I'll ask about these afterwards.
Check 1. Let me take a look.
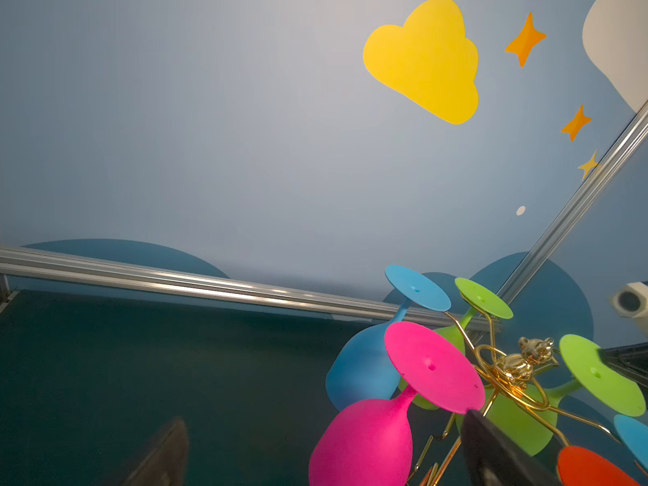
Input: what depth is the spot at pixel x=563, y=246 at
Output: Around 77.0 cm.
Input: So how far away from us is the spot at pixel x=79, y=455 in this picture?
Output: Around 29.7 cm.
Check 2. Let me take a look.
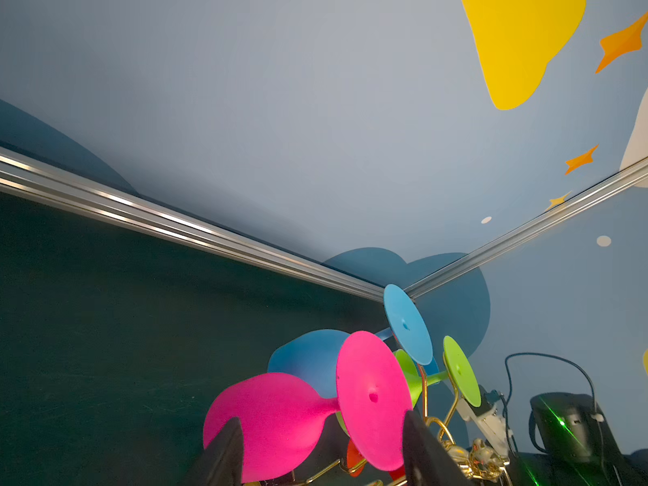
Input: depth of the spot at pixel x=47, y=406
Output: Around 25.7 cm.
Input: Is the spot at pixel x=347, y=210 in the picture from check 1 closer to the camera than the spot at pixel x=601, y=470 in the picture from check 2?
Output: No.
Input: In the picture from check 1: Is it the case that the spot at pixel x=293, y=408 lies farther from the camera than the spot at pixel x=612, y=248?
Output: No.
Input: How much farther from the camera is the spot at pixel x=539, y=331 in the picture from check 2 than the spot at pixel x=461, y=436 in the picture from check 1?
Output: 61.4 cm.
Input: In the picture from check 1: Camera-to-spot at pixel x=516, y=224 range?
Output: Around 74.4 cm.
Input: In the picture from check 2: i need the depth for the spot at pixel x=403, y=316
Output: Around 25.2 cm.
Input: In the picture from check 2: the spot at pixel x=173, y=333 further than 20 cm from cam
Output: Yes.
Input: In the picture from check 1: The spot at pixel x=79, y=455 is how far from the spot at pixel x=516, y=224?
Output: Around 95.9 cm.
